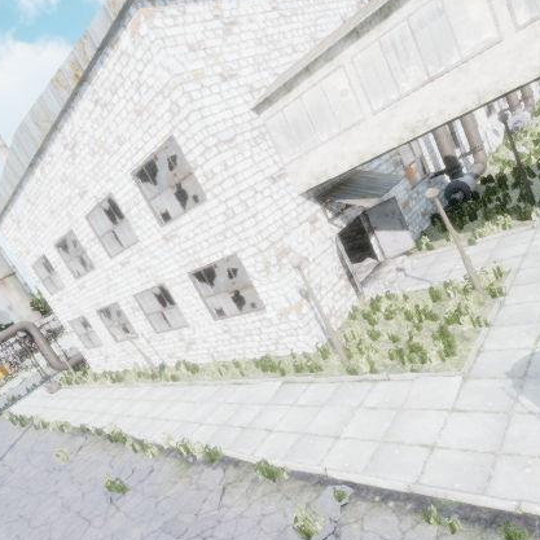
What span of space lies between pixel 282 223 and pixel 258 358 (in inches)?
197

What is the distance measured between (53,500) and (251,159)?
12379 mm

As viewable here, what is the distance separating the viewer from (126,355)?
21589 millimetres

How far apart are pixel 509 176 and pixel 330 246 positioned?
39.5 feet

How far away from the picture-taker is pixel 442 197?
74.0 ft

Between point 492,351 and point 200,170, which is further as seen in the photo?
point 200,170

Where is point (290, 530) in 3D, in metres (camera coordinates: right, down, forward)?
(0.36, 4.56, 6.88)

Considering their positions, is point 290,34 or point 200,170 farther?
point 290,34

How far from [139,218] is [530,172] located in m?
16.8

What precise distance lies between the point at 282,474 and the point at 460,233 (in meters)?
12.9

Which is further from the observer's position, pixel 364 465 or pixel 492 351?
pixel 492 351

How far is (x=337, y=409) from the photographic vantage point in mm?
9710

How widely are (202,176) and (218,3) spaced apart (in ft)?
17.7

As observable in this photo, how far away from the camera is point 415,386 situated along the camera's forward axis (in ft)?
30.3

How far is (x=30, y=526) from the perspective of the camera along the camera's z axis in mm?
10776

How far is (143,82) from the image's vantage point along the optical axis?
40.4 ft

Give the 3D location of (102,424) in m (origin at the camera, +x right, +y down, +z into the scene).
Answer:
(-7.02, 6.47, 16.02)

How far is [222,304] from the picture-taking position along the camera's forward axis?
80.2ft

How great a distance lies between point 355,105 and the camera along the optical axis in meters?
18.3

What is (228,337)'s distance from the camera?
15522 mm

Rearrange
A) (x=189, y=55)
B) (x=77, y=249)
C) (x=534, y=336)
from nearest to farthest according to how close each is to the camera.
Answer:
(x=534, y=336) → (x=189, y=55) → (x=77, y=249)

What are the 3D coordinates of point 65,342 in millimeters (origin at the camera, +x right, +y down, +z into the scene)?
(-27524, 9687, 51767)

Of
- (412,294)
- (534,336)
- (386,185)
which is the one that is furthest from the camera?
(386,185)
